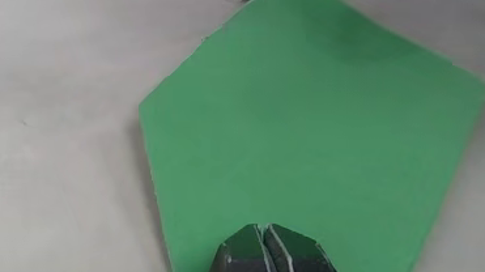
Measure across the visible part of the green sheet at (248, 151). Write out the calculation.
True size ≈ 7.5 cm
Opposite edges: (140, 106), (431, 228)
Size in pixels = √((431 - 140)² + (228 - 106)²) = 316 px
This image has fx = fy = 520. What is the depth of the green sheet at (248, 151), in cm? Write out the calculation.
Depth = focal length × true size / size in pixels = 520 × 7.5 / 316 = 12.3 cm
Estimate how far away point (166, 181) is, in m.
0.11
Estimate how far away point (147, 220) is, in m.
0.11
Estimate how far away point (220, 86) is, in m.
0.13
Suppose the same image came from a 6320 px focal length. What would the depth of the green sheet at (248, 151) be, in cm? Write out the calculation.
Depth = focal length × true size / size in pixels = 6320 × 7.5 / 316 = 150.0 cm
